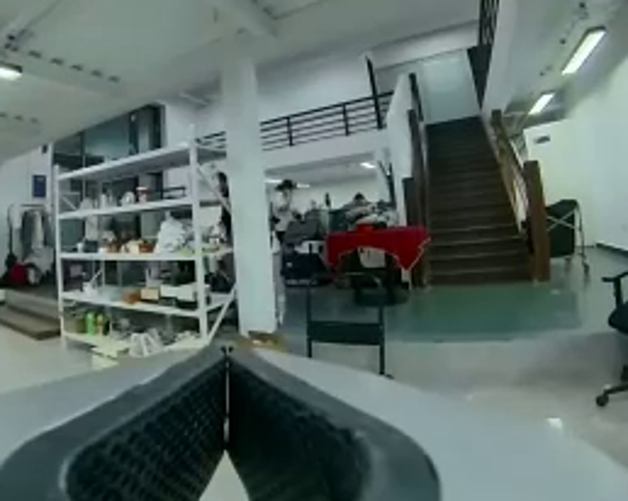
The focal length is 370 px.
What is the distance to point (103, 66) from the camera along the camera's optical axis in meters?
2.871

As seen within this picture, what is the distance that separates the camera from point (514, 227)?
15.127 feet

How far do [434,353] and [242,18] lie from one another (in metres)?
2.738

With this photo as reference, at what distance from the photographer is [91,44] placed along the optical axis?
2.425 metres

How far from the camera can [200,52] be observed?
289.8 centimetres

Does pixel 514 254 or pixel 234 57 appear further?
pixel 514 254

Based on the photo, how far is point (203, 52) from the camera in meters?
2.885

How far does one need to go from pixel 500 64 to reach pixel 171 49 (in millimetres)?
3938

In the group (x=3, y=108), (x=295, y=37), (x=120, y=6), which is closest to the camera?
(x=120, y=6)

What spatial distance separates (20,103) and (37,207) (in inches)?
105.89

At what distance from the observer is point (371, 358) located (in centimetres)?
284.5

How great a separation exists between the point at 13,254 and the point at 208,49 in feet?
16.842

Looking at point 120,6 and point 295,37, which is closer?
point 120,6

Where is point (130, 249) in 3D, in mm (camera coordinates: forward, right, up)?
(2893, -1549, -34)

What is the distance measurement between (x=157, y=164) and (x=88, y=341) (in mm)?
1871

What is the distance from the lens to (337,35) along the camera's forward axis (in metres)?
2.573

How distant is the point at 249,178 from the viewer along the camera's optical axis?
2.897 meters

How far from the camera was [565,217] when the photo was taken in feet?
13.000

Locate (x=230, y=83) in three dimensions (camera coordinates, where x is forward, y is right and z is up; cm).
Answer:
(283.7, -68.4, 140.8)

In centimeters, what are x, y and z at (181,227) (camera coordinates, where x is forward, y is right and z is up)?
(276.1, -103.3, 16.0)

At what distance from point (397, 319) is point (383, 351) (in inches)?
39.29

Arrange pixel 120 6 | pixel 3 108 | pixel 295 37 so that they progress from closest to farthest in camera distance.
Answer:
pixel 120 6 → pixel 295 37 → pixel 3 108

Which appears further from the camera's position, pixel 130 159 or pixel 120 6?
pixel 130 159
